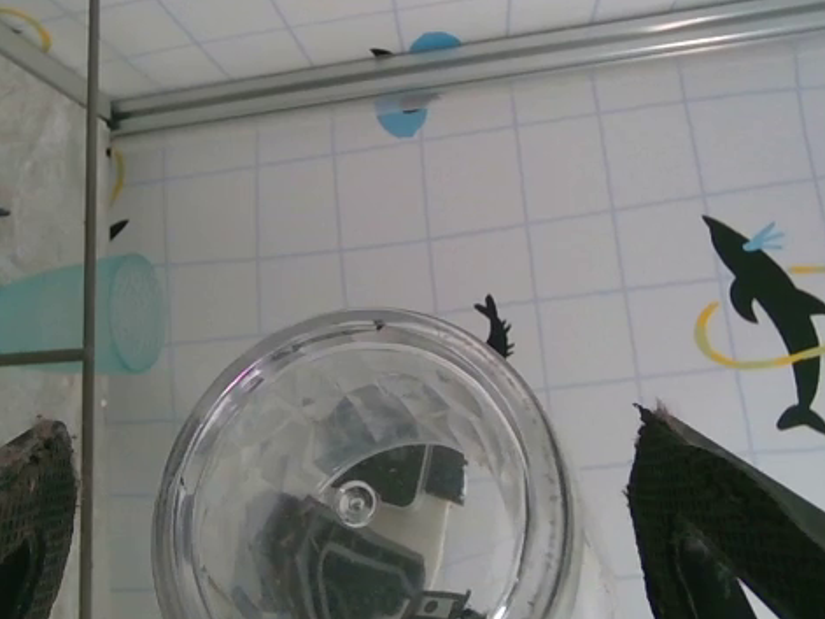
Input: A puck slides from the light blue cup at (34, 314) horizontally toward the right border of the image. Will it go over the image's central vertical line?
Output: yes
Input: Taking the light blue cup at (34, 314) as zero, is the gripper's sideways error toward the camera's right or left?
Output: right
